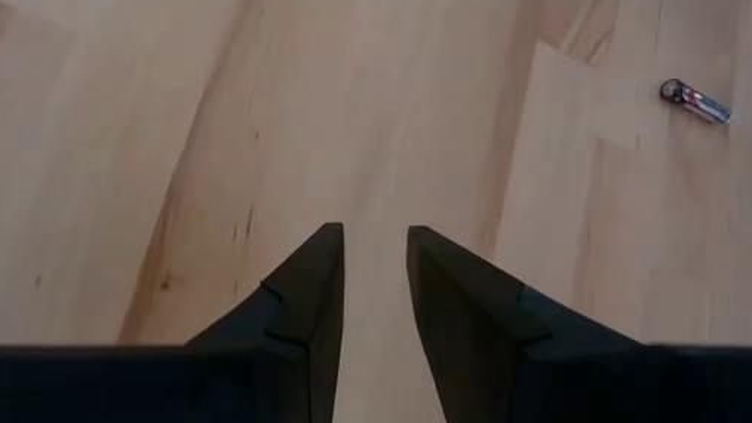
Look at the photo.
Prompt: how do i move the hand so it points straight at the copper-and-black battery, left/right and up/down
Response: It needs 17.7 cm right and 0.2 cm up.

Prompt: Along the direction of approach, how far does the copper-and-black battery lie ahead of the tips?
Response: Roughly 15.8 cm.

